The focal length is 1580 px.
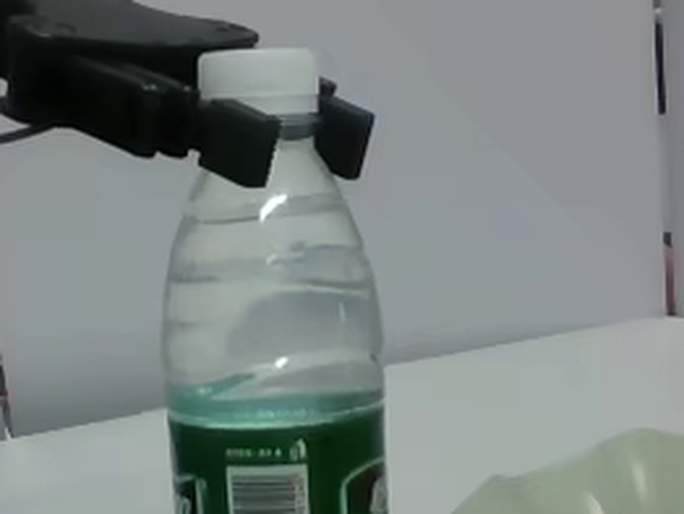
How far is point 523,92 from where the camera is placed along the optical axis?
3.033 feet

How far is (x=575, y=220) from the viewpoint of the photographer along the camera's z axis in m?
0.95

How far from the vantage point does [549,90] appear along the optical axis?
3.047 feet

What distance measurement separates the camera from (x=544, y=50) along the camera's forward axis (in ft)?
3.03

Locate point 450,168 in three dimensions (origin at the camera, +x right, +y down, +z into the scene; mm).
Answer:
(63, -51, 923)

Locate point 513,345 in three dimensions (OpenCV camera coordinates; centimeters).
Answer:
(10.2, 5.3, 94.3)

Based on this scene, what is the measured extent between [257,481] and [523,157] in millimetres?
535

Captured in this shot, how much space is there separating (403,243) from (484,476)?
0.23 metres

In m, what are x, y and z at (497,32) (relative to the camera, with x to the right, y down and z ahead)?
(0.088, -0.127, 0.913)

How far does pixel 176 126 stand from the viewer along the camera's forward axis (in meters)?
0.44

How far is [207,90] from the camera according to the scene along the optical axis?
0.44 m

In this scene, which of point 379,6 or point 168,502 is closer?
point 168,502

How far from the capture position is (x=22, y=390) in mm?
885

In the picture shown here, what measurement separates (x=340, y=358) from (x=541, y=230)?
0.53 m

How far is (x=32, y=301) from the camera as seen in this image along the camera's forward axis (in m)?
0.88

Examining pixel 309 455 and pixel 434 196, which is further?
pixel 434 196

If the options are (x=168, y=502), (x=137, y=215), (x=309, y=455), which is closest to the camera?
(x=309, y=455)

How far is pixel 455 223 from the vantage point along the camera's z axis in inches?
36.66

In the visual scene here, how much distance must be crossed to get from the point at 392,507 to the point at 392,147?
10.72 inches

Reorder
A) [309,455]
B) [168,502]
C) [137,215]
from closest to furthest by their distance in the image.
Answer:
1. [309,455]
2. [168,502]
3. [137,215]

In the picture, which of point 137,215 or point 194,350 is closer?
point 194,350

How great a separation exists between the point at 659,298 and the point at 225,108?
0.59m

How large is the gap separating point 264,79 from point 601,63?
1.729 feet
